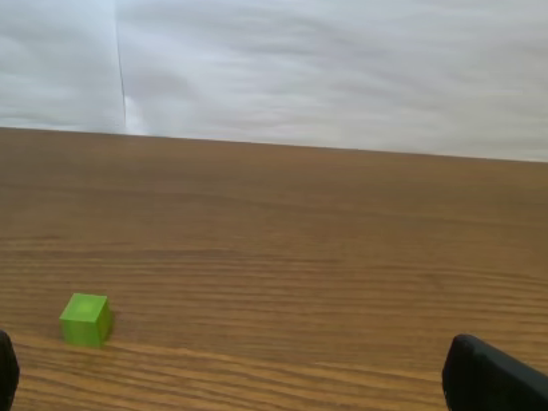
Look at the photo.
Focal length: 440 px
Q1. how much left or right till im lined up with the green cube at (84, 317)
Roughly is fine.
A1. It comes to 10 centimeters to the left.

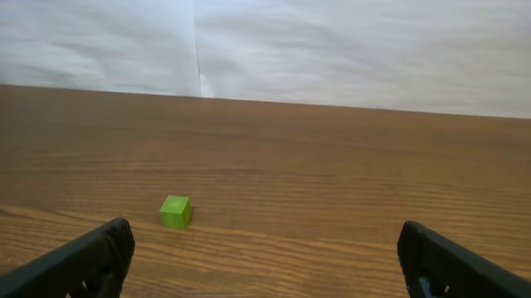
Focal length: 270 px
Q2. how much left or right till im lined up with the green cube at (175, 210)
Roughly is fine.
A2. It comes to 10 centimeters to the left.

